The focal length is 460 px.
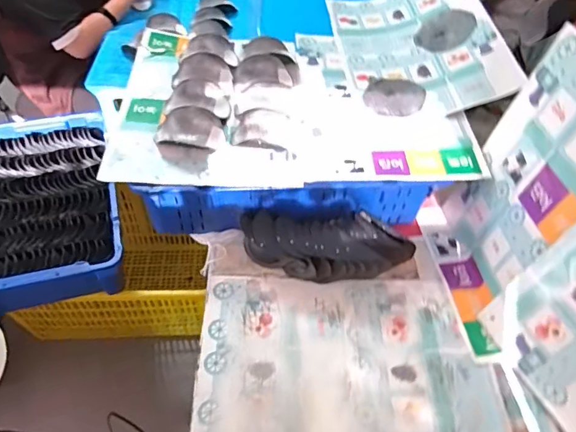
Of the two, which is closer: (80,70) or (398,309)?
(398,309)

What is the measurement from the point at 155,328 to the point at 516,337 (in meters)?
1.238

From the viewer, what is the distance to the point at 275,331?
0.885 meters

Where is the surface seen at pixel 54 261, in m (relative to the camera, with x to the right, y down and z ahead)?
(-0.616, 0.120, 1.232)

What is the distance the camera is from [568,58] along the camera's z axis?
2.600ft

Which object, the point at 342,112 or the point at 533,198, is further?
the point at 342,112

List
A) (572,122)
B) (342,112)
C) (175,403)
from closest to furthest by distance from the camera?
(572,122)
(342,112)
(175,403)

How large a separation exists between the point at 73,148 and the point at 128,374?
0.791 metres

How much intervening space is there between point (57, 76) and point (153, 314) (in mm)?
906

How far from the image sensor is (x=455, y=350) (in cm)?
87.3

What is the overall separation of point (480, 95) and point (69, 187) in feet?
3.858

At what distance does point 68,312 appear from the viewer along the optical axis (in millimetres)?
1463

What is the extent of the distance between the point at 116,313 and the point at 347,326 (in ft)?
2.895

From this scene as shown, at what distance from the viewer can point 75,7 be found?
155.9cm

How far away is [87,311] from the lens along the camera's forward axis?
1462mm

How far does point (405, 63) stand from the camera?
3.967 feet

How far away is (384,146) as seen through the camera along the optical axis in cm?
101.2

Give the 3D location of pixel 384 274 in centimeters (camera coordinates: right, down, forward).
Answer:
(20.4, 12.4, 97.1)

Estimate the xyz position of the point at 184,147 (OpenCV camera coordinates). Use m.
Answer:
(-0.211, -0.140, 0.948)

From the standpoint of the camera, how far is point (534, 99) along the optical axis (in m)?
0.849

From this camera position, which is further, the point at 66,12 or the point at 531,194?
the point at 66,12

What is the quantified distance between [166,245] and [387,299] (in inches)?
46.87

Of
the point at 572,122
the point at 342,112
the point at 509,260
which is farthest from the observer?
the point at 342,112
